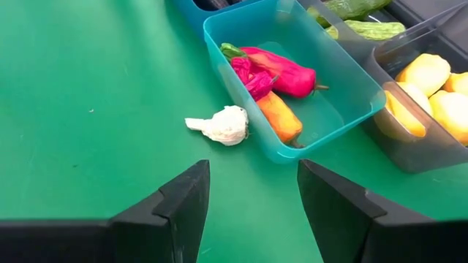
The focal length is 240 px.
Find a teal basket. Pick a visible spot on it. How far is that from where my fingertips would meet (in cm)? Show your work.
Where the fingertips would meet: at (256, 172), depth ~ 10.9 cm
Teal basket: at (270, 25), depth ~ 32.5 cm
Ahead = object depth - fingertip depth = 32.5 - 10.9 = 21.6 cm
Right of the fingertips ~ 4.2 cm
Down from the fingertips ~ -16.5 cm
Distance = sqrt(ahead**2 + right**2 + down**2) = sqrt(21.6**2 + 4.2**2 + (-16.5)**2) = 27.5 cm
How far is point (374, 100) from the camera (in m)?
0.25
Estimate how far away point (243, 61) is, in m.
0.26
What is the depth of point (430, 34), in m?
0.31
